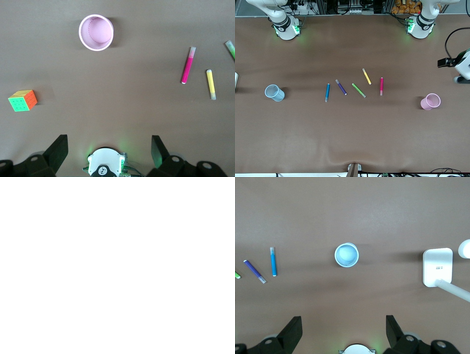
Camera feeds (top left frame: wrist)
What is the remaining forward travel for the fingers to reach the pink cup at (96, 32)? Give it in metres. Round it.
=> Around 0.31m to go.
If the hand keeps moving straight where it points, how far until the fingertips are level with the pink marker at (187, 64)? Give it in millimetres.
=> 340mm or so.
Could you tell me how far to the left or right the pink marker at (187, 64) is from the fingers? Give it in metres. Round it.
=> Should be 0.25m right.
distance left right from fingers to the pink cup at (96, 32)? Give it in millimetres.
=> For the pink cup at (96, 32): 62mm left.
